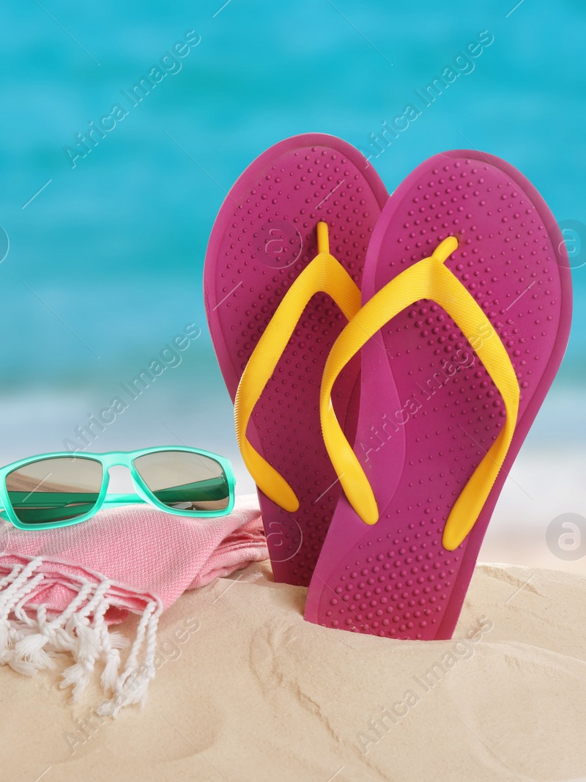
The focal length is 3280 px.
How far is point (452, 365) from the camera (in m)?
1.54
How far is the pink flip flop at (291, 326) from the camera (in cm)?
157.3
